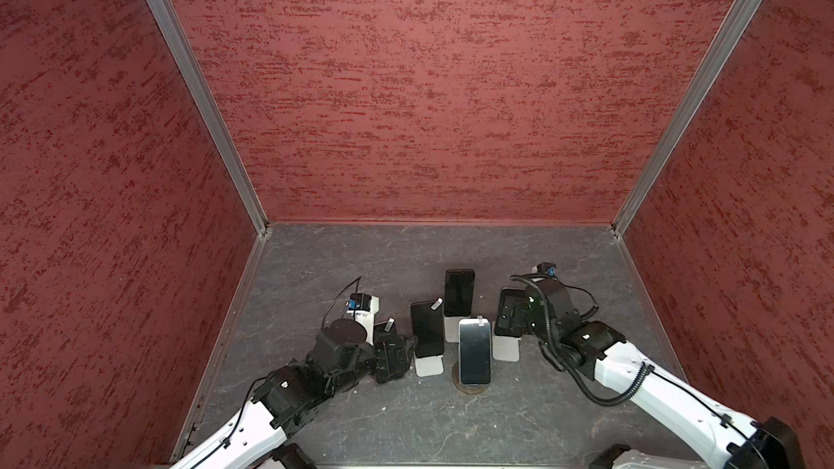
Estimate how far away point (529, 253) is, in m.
1.163
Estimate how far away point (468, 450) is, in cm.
80.9
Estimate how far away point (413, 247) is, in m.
1.182
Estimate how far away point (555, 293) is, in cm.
61.5
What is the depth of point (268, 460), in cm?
64.4
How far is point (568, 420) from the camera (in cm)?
85.2
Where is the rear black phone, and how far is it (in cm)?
(458, 282), 107.3 cm
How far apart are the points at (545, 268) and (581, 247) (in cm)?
51.3
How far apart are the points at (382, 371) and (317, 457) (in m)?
0.307
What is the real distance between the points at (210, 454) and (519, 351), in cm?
69.6
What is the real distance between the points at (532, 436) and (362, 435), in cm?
37.5
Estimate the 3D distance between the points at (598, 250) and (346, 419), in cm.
88.7
